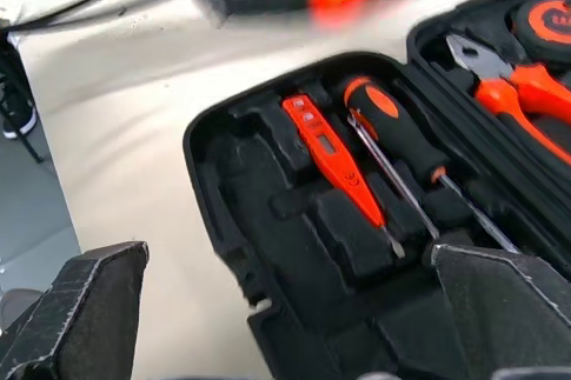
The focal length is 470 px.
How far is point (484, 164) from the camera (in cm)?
22.7
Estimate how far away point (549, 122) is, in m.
0.24
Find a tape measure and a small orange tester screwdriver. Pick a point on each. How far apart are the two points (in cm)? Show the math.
Tape measure: pixel (565, 28), depth ≈ 26.6 cm
Small orange tester screwdriver: pixel (327, 148), depth ≈ 25.1 cm
Difference across the image ≈ 15.6 cm
Depth difference = 26.6 - 25.1 = 1.5 cm
Straight-line distance = √(difference across the image² + depth difference²) = √(15.6² + 1.5²) = 15.7 cm
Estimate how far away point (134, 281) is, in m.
0.10
